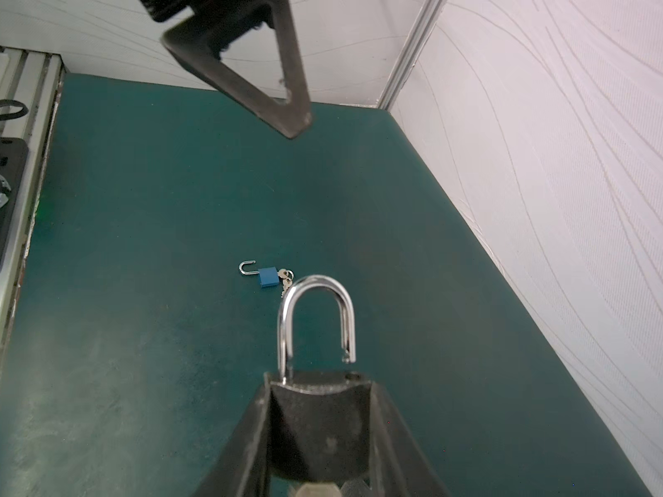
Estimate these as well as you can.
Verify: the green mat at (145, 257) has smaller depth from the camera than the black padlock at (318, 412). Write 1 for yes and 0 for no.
0
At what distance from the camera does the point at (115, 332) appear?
289 mm
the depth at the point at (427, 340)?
423 mm
